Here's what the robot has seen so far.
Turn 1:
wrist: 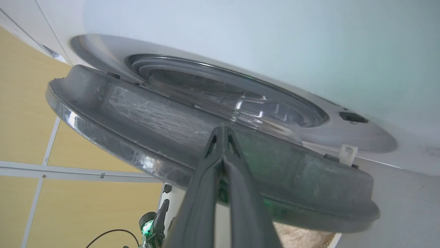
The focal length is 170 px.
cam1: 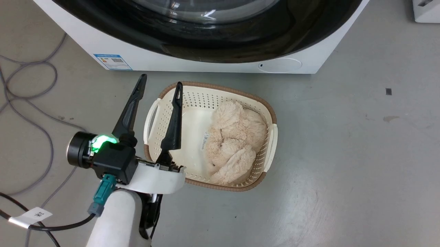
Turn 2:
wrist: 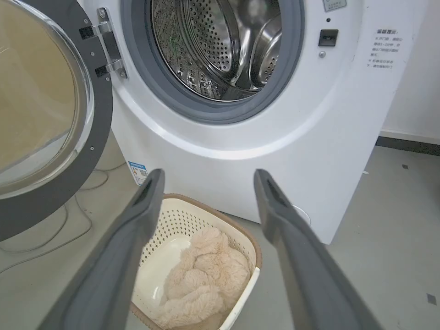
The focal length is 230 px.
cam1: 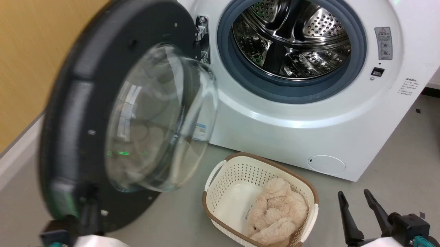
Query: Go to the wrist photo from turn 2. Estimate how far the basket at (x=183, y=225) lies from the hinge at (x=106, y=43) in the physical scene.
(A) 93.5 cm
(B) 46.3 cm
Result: B
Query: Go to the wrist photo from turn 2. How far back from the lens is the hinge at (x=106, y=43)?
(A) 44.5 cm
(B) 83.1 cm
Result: A
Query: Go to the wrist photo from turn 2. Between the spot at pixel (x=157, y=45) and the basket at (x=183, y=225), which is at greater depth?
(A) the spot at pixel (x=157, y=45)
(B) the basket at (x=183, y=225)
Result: B
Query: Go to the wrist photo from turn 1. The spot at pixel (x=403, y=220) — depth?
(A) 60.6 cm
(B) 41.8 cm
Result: B
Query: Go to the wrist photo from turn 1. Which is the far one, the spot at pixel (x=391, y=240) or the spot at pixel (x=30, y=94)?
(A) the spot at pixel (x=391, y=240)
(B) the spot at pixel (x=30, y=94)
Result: B
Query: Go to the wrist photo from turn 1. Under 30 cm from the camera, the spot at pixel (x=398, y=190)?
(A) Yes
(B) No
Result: B
